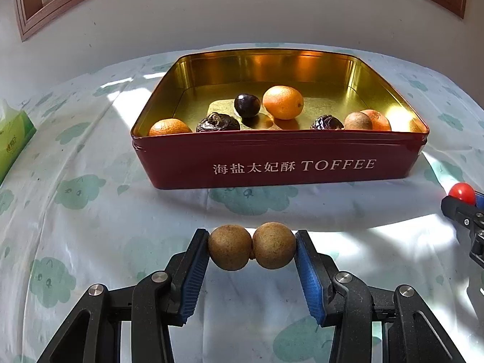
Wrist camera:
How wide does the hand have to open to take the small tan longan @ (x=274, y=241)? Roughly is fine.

2 cm.

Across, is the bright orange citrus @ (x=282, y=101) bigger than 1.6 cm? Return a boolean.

True

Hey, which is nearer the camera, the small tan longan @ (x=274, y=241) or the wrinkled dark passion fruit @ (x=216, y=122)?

The small tan longan.

